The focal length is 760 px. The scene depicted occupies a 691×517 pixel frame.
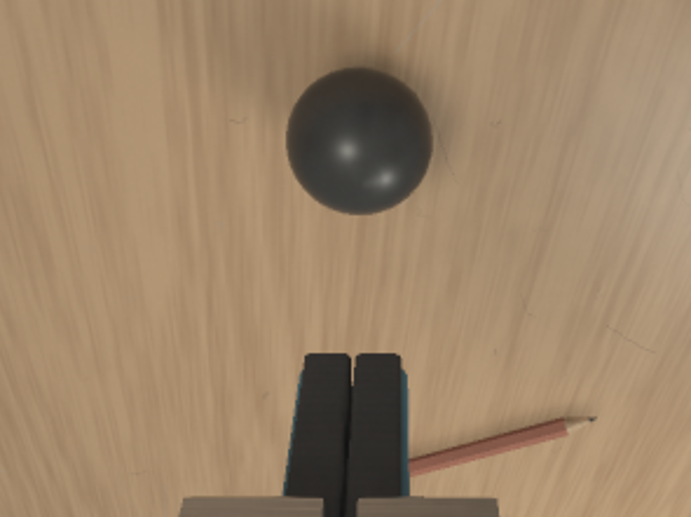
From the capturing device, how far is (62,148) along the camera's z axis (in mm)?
254

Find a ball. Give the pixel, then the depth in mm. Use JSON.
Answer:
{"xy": [359, 141], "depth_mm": 201}

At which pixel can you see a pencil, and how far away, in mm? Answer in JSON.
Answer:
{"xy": [497, 445], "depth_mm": 340}

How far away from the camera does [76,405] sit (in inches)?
13.38

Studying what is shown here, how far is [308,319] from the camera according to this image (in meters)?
0.301

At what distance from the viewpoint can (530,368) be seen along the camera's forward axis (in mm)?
315

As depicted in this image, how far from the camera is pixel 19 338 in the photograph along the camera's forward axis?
1.027 ft

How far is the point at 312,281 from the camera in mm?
288

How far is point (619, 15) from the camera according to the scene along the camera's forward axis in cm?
21.6
